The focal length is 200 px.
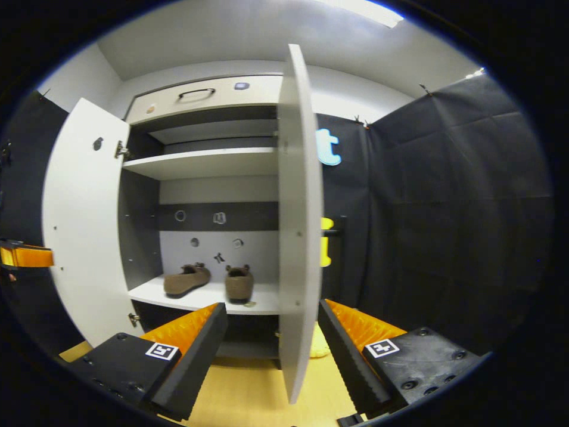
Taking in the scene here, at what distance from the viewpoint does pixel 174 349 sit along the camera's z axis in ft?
0.187

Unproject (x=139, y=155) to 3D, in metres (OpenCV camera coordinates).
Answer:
(-0.495, -0.234, 0.488)

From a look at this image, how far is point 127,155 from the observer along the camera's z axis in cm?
41.4

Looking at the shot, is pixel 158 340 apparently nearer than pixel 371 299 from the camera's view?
Yes

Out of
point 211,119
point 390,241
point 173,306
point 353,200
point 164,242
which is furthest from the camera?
point 353,200

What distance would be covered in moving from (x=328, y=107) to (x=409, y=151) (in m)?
0.688

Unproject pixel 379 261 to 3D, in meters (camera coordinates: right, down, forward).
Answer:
(0.582, 0.321, 1.013)

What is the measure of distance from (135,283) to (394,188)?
1.285 meters

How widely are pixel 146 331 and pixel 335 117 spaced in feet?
5.380

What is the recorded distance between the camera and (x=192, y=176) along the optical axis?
0.665 metres

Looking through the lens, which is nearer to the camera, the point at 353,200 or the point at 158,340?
the point at 158,340

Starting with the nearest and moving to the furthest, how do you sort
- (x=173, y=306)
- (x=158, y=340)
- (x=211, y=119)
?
(x=158, y=340) → (x=173, y=306) → (x=211, y=119)

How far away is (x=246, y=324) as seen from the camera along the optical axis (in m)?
0.592

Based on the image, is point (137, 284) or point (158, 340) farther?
point (137, 284)

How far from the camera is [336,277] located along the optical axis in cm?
109.2

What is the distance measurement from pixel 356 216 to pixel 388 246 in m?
0.287

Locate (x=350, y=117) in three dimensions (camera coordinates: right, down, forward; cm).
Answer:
(49.3, -79.2, 115.9)

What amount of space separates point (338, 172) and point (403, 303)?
944mm

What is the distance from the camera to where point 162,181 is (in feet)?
2.208

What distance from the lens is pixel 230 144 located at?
2.257 feet

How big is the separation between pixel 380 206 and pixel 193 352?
1164 millimetres

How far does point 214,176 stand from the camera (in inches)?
27.39

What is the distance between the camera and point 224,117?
499 millimetres
